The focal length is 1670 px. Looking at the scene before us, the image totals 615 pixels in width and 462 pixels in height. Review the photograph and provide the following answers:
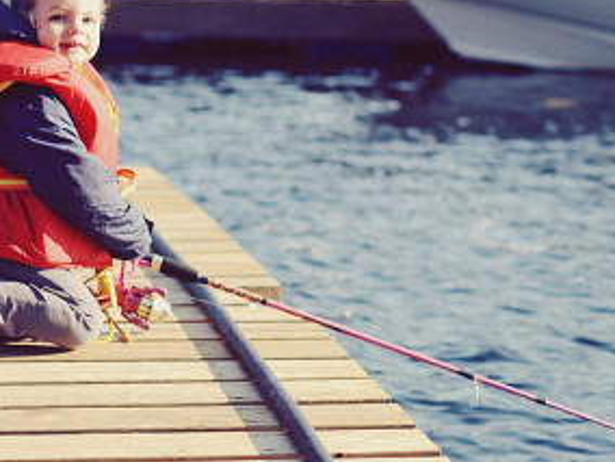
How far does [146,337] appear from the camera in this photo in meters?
5.15

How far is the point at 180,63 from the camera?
22030 millimetres

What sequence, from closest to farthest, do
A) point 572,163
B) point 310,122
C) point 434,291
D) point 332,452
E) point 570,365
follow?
1. point 332,452
2. point 570,365
3. point 434,291
4. point 572,163
5. point 310,122

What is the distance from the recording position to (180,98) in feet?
61.6

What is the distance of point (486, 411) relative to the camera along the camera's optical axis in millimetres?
7395

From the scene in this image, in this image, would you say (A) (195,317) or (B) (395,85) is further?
(B) (395,85)

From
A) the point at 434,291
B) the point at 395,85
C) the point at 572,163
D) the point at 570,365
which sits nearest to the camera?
the point at 570,365

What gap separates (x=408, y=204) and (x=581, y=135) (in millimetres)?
3957

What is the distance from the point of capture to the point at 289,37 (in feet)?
73.7

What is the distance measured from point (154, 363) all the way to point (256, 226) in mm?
6960

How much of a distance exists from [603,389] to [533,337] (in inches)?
39.6

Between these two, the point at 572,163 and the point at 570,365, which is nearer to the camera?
the point at 570,365

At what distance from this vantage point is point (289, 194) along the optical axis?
13018 millimetres

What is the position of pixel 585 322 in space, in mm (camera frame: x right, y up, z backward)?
(1492, -492, -8889)

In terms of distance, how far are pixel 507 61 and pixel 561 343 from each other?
12561mm

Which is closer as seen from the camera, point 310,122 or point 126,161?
point 126,161

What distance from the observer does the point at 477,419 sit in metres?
7.27

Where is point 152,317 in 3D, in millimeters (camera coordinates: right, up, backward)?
(-470, -266, -5234)

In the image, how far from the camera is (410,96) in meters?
18.9

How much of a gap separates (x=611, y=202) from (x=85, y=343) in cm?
805

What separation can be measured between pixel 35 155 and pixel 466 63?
17.2m

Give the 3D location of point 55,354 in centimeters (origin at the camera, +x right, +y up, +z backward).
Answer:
(-71, -35, -488)

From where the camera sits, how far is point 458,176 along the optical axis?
1372 centimetres
